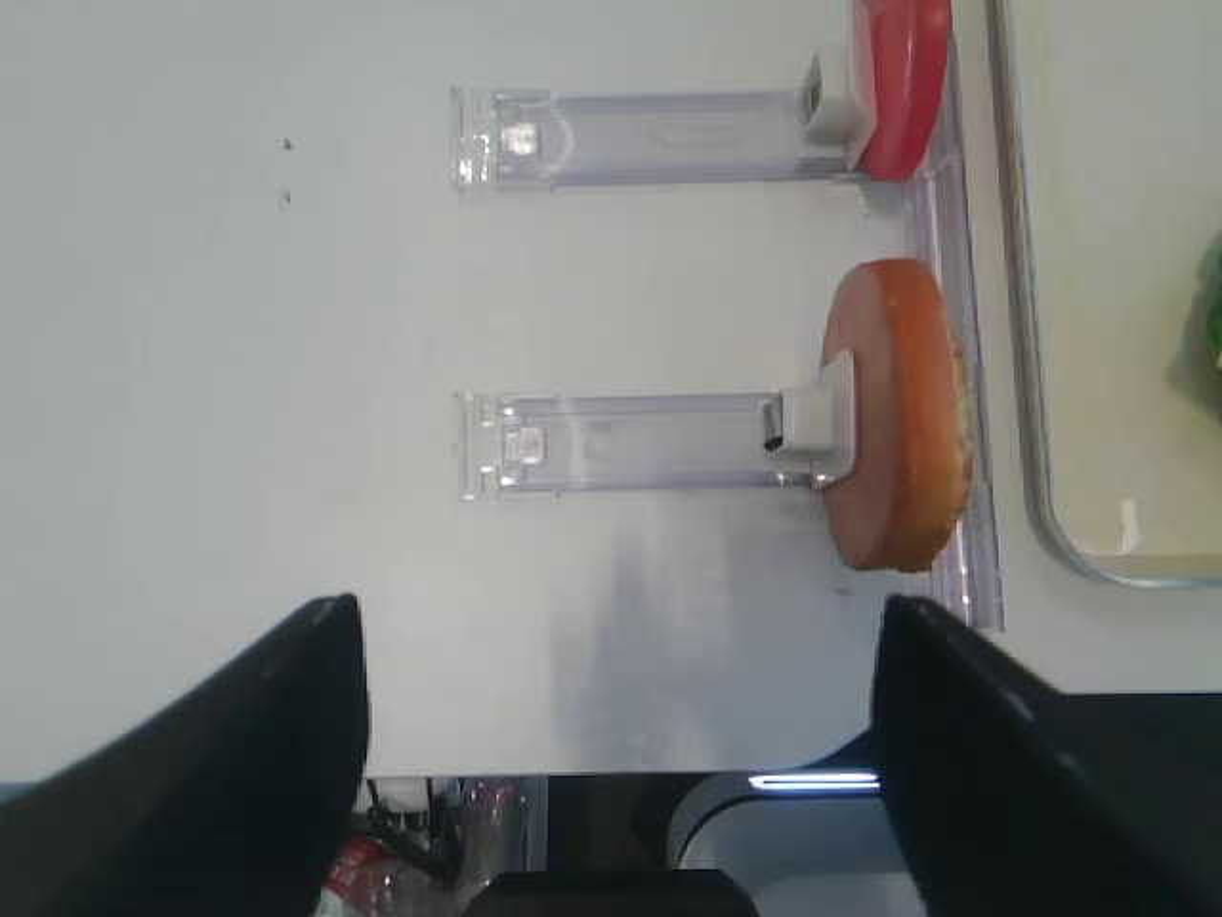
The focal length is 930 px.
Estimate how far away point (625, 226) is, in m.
0.34
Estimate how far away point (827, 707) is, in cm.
31.7
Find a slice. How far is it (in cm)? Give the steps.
Pixel: (892, 511)
Opposite edges: (897, 258), (897, 570)
Size in the image = 570 - 258 = 312 px
Physical size ≈ 8.6 cm
Depth = focal length · physical size / size in the image = 930 · 8.6 / 312 = 25.6 cm
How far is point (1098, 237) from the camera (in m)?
0.35
